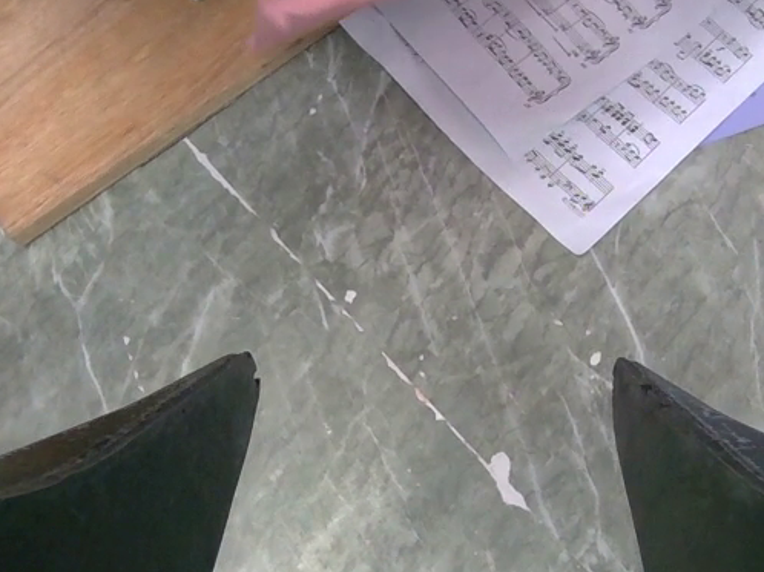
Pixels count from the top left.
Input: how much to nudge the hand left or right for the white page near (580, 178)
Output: 7.7 cm right
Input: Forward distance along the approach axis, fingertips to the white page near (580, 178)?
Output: about 22.4 cm
